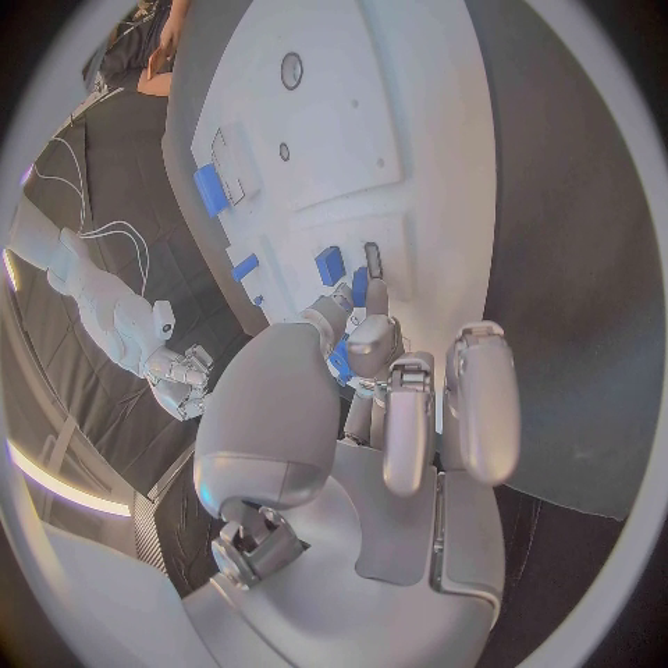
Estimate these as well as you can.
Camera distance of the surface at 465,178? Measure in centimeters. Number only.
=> 7.0
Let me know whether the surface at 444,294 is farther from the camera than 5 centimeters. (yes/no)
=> yes
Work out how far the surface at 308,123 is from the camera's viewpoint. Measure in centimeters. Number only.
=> 9.4
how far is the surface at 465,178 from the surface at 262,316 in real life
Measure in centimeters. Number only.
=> 45.4
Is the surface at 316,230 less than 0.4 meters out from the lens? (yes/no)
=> yes
